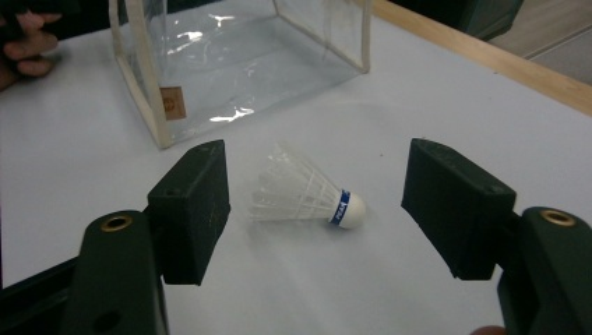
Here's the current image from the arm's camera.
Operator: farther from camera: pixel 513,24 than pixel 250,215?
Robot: Yep
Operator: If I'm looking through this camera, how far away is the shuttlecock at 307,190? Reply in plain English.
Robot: I'd estimate 8.3 in.
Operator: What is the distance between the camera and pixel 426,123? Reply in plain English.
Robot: I'd estimate 11.8 in.
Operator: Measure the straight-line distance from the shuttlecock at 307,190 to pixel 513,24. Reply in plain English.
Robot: Roughly 91.5 in.
